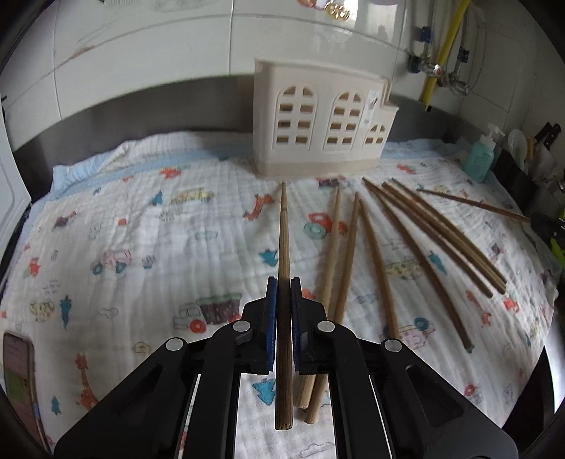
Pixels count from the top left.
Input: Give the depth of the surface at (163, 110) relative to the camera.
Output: approx. 0.262 meters
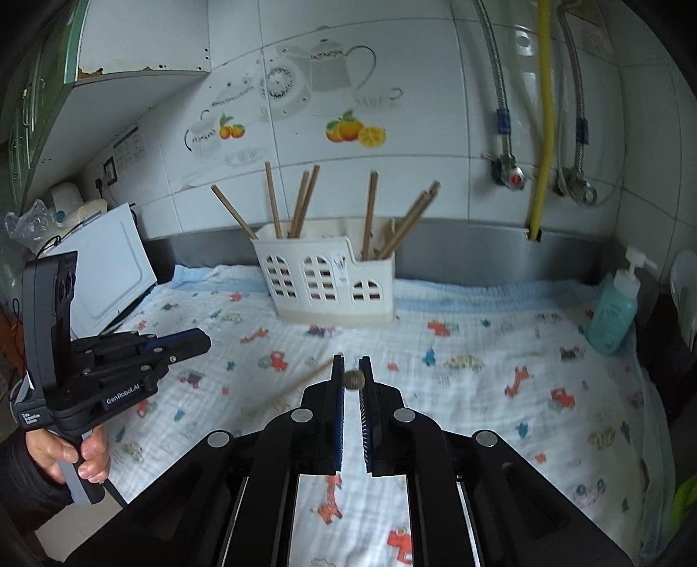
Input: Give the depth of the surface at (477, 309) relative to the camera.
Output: approx. 0.388 meters
